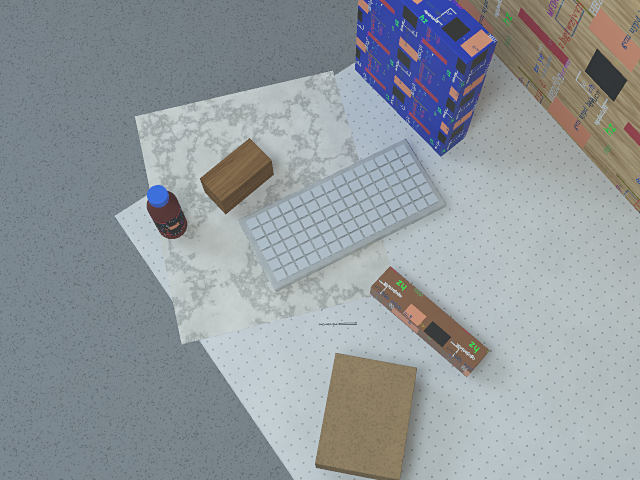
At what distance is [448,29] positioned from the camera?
3.715 feet

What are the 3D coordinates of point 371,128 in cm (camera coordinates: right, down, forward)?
(8.4, -18.3, 140.4)

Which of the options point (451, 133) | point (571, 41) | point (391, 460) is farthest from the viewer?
point (451, 133)

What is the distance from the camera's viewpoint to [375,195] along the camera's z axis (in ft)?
4.425

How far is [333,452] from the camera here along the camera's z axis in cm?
116.1

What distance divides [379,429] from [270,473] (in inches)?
31.70

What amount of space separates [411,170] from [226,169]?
29.2cm

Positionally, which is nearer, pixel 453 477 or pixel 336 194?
pixel 453 477

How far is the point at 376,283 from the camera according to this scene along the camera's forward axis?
127.3cm

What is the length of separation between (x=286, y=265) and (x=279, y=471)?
0.764 metres

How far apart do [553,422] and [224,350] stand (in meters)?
0.494

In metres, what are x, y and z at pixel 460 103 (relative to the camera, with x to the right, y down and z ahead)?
(0.202, -0.196, 1.230)

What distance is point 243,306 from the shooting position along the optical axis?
1306 mm

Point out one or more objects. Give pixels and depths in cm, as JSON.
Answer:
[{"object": "box", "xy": [425, 63], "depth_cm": 121.1}]

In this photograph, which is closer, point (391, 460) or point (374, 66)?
point (391, 460)

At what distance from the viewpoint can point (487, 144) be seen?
4.565 ft

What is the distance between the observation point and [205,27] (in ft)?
7.525

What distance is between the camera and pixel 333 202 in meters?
1.346
